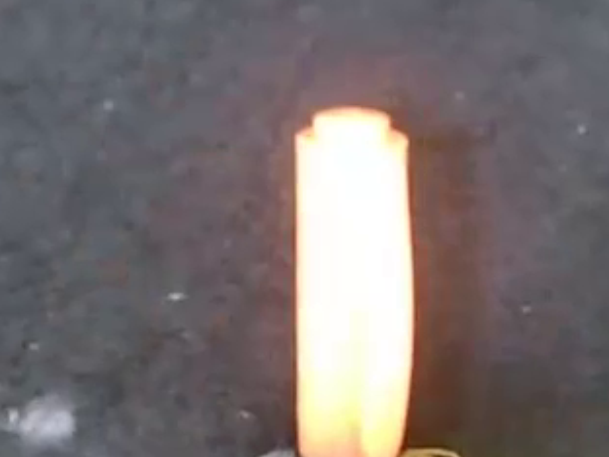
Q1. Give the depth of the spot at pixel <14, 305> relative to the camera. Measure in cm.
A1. 15.8

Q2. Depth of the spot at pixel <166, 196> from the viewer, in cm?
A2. 15.3

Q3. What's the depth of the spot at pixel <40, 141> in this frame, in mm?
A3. 150

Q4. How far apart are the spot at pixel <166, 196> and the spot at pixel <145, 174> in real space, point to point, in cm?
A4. 0.5

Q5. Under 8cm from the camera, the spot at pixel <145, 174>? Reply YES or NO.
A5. NO

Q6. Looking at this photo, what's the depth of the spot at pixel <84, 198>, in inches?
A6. 6.0

